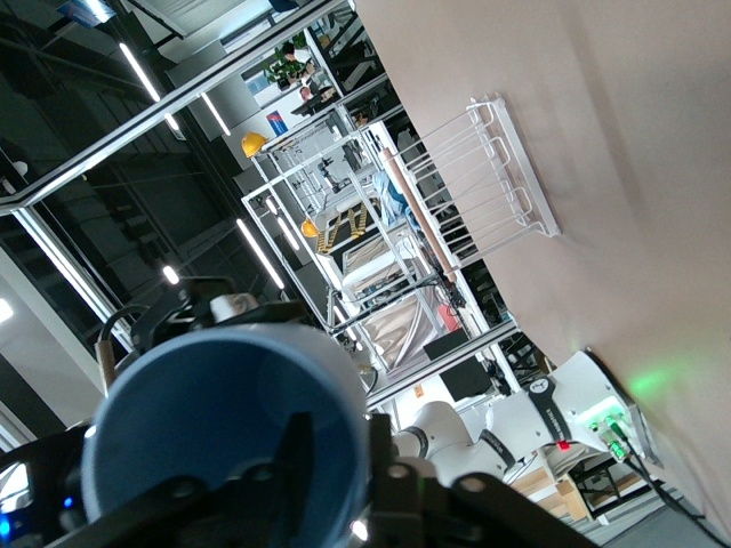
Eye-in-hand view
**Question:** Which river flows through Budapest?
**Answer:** The Danube

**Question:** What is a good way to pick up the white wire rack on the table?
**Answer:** Grip its frame firmly, without bending the wires

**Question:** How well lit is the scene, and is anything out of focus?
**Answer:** The room is lit by bright ceiling strip lights, and the objects closest to the camera look a little blurry.

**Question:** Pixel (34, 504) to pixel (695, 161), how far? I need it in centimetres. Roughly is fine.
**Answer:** around 51 centimeters

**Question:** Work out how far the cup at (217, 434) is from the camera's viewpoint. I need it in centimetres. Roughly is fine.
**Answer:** around 18 centimeters

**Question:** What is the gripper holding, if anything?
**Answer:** A light blue cup

